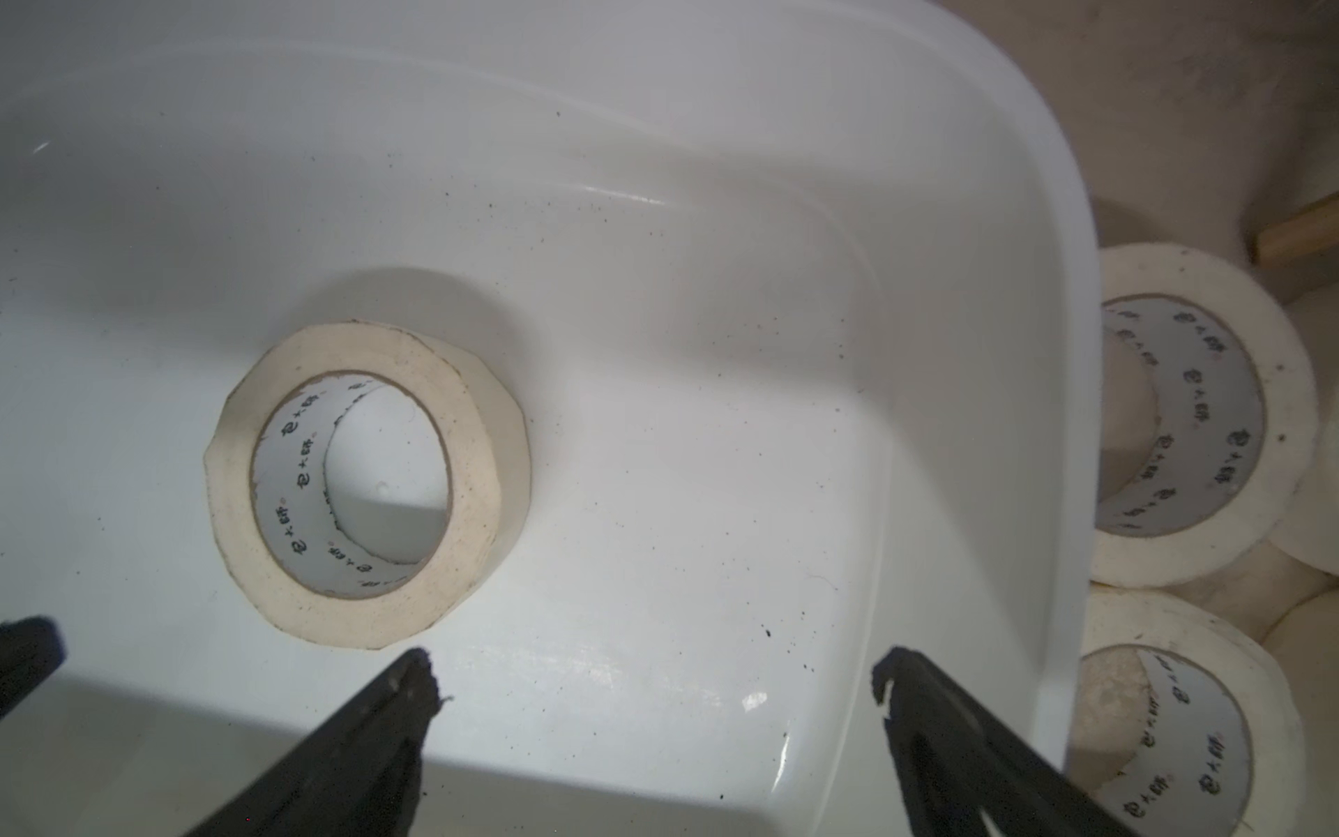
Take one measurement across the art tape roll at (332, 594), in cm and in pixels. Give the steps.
Physical size: about 11.6 cm
Edges: (252, 368), (473, 589)
Apparent size = sqrt((473 - 252)^2 + (589 - 368)^2) = 313 px
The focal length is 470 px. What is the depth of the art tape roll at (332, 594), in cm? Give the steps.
Distance from the camera = focal length * physical size / apparent size = 470 * 11.6 / 313 = 17.4 cm
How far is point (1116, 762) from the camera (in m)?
0.204
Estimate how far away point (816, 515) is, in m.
0.206
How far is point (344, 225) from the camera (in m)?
0.213
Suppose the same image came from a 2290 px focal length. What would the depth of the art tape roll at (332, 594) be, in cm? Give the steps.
Distance from the camera = focal length * physical size / apparent size = 2290 * 11.6 / 313 = 84.9 cm
